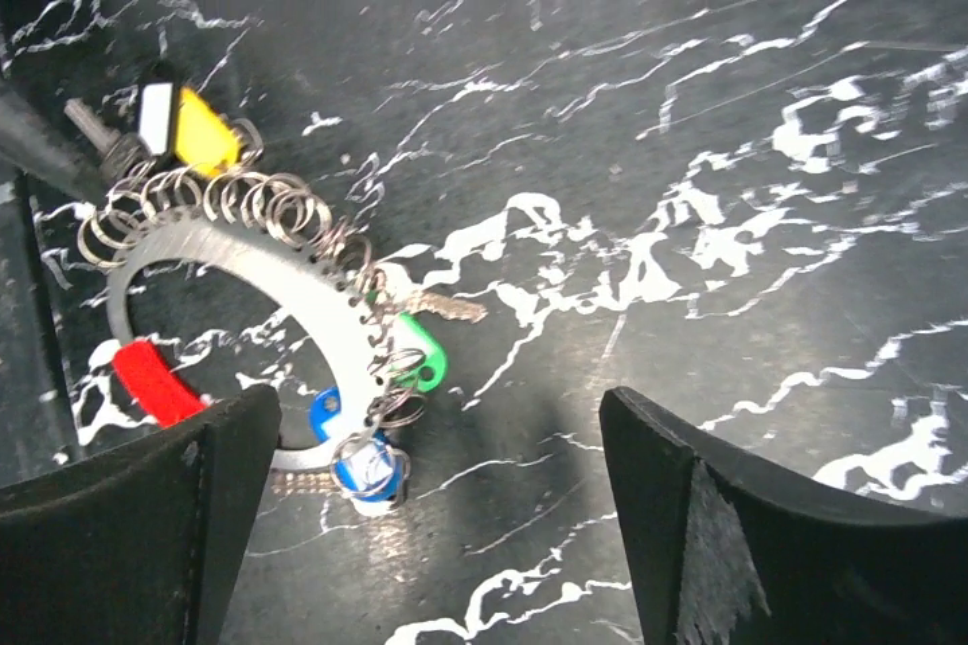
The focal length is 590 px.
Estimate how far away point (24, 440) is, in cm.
24.1
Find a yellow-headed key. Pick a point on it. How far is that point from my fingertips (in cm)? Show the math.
Where the fingertips would meet: at (436, 397), depth ≈ 14.9 cm
Yellow-headed key: at (207, 147), depth ≈ 24.5 cm
Forward = object depth - fingertip depth = 24.5 - 14.9 = 9.6 cm
Right of the fingertips ≈ -10.2 cm
Down from the fingertips ≈ -9.4 cm
Total distance = √(forward² + right² + down²) = √(9.6² + (-10.2)² + (-9.4)²) = 16.9 cm
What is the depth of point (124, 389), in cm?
23.9
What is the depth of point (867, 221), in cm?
22.7
